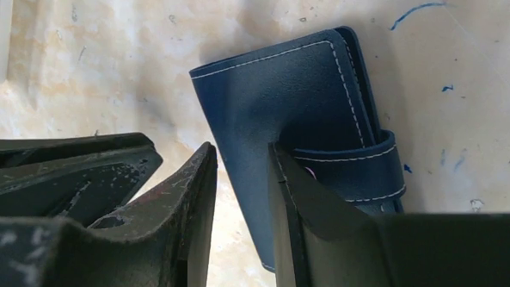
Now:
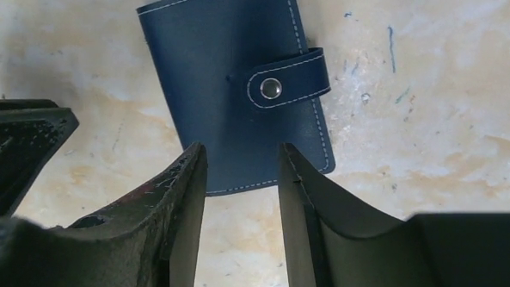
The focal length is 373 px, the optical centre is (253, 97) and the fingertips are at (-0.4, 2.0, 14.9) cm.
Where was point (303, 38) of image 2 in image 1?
[366, 121]
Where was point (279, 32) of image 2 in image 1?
[331, 113]
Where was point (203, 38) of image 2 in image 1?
[248, 111]
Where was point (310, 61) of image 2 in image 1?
[374, 157]
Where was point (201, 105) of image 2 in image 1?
[253, 180]
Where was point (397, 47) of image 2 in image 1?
out of view
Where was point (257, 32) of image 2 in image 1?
[304, 110]
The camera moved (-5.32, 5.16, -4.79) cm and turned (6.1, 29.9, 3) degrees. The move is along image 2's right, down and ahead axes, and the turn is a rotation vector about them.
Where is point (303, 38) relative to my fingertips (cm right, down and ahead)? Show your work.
Same point in image 1: (366, 121)
Lens distortion: small
With the camera's turn undone = (366, 121) rotated by (-6.1, -29.9, -3) degrees = (169, 161)
Parallax in x = 169 − 303 = -134 px
Pixels from centre = 169 − 253 = -84 px
Depth = (focal length × move right − pixels from centre × move ahead) ÷ parallax = (373 × (-5.32) − (-84) × (-4.79)) ÷ (-134) = (-1984.36 − 402.36) ÷ (-134) = -2386.72 ÷ (-134) = 17.8 cm
Right of the camera = (x − centre x) × depth ÷ focal length = (303 − 253) × 17.8 ÷ 373 = 2.4 cm
Down from the camera = (y − centre y) × depth ÷ focal length = (38 − 97) × 17.8 ÷ 373 = -2.8 cm
From the fingertips = (right, down, depth) − fingertips = (2.4, -2.8, 17.8) − (-0.4, 2.0, 14.9) = (2.8, -4.8, 2.9) cm
Between the fingers? no
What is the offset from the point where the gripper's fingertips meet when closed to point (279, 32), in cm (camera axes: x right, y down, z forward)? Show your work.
Same point in image 1: (331, 113)
Lens distortion: small
With the camera's turn undone = (331, 113) rotated by (-6.1, -29.9, -3) degrees = (133, 156)
Parallax in x = 133 − 279 = -146 px
Pixels from centre = 133 − 253 = -120 px
Depth = (focal length × move right − pixels from centre × move ahead) ÷ parallax = (373 × (-5.32) − (-120) × (-4.79)) ÷ (-146) = (-1984.36 − 574.8) ÷ (-146) = -2559.16 ÷ (-146) = 17.5 cm
Right of the camera = (x − centre x) × depth ÷ focal length = (279 − 253) × 17.5 ÷ 373 = 1.2 cm
Down from the camera = (y − centre y) × depth ÷ focal length = (32 − 97) × 17.5 ÷ 373 = -3.0 cm
From the fingertips = (right, down, depth) − fingertips = (1.2, -3.0, 17.5) − (-0.4, 2.0, 14.9) = (1.6, -5.0, 2.6) cm
Between the fingers? no
